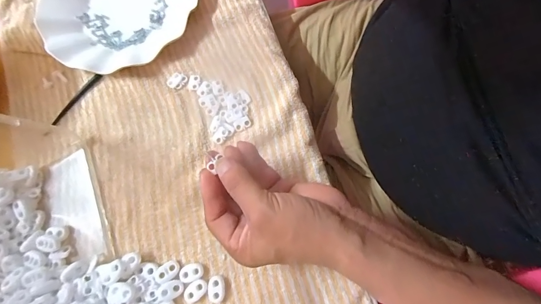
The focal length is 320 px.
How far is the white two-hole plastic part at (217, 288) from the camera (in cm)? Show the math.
Endpoints: (216, 275), (216, 303)
Actual size ≈ 2.8 cm
Size in the image = 303 − 275 = 28 px
Depth = focal length × actual size ÷ size in the image = 320 × 2.8 ÷ 28 = 32.0 cm
